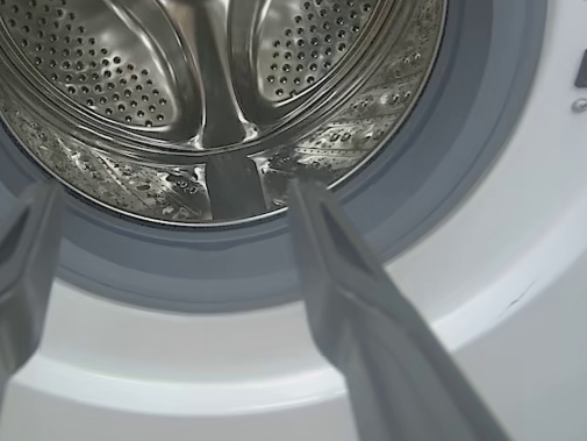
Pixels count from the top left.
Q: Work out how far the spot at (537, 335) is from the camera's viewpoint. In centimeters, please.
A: 42.5 centimeters.
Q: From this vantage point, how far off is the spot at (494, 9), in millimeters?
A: 303 millimeters.
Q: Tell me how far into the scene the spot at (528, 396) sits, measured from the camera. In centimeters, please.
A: 46.6 centimeters.
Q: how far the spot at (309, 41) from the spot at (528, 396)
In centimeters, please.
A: 43.5 centimeters.
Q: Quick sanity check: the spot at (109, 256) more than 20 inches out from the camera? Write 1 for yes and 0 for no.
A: 0
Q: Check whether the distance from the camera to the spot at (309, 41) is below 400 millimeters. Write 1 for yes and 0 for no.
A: 0
